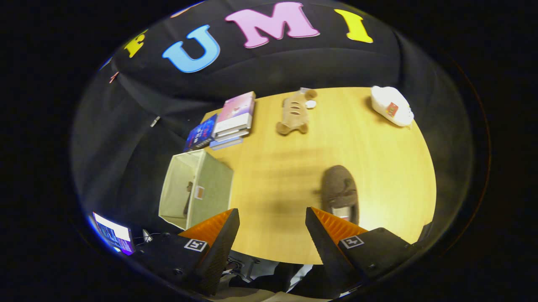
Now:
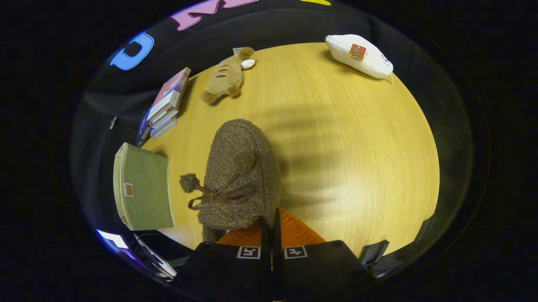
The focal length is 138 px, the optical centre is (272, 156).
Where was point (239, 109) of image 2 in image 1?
[308, 144]
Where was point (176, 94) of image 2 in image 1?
[249, 117]
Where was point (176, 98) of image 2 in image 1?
[249, 121]
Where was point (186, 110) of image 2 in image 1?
[253, 132]
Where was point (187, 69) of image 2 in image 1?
[253, 94]
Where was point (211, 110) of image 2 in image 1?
[281, 139]
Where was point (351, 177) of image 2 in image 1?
[378, 194]
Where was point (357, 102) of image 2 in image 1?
[385, 147]
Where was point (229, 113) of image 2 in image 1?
[298, 145]
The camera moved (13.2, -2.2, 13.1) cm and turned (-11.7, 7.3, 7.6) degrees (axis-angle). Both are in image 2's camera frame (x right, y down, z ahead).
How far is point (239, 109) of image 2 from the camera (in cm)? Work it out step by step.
Same point in image 1: (308, 144)
Lens distortion: too large to triangulate
Estimated depth ~ 31.4 cm
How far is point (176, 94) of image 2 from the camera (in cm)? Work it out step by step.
Same point in image 1: (249, 117)
Lens distortion: too large to triangulate
Estimated depth ~ 32.6 cm
